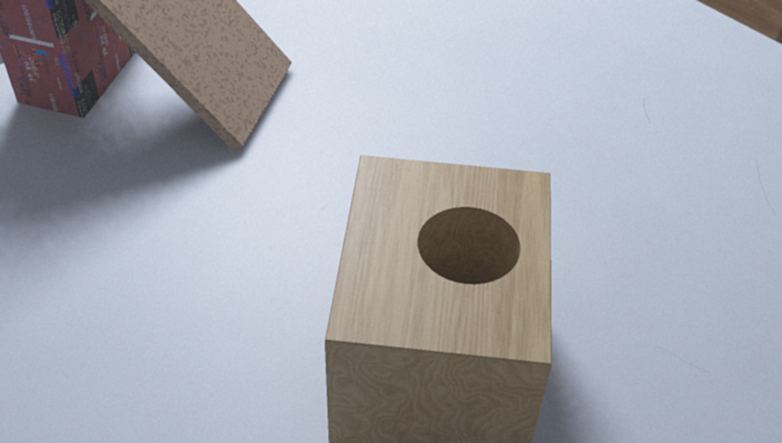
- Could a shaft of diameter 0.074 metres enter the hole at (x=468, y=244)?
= no
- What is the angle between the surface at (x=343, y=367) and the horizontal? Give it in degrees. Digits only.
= 90
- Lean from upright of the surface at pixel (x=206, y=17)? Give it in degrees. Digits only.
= 41
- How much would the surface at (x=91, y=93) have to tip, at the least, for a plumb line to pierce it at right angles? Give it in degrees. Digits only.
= 90
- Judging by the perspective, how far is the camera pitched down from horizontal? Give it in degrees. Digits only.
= 47
